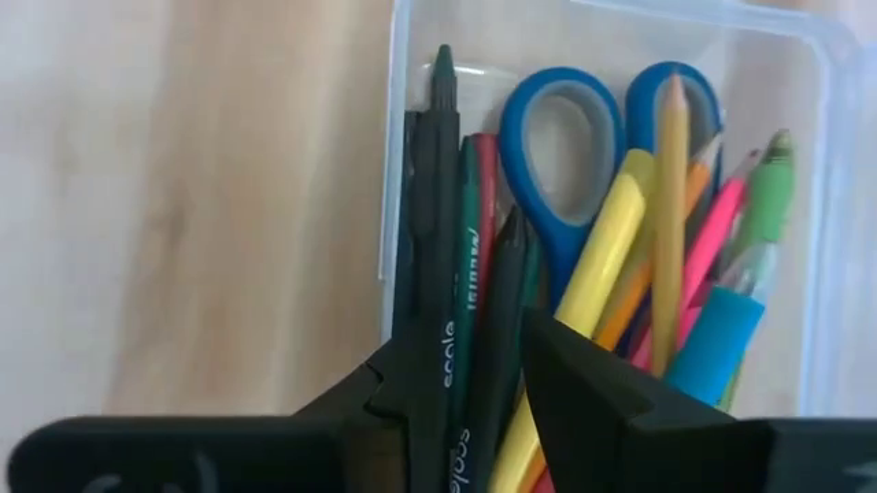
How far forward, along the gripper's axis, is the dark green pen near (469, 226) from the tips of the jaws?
2.1 centimeters.
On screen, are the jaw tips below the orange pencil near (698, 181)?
Yes.
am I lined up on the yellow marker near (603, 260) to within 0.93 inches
No.
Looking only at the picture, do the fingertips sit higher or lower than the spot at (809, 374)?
Higher.
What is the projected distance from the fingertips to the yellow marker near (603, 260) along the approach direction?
2.0 centimeters.
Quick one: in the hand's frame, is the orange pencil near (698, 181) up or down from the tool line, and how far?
2.8 centimeters up.
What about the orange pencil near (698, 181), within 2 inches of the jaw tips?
No.
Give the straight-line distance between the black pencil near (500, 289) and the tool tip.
1.8 centimeters.
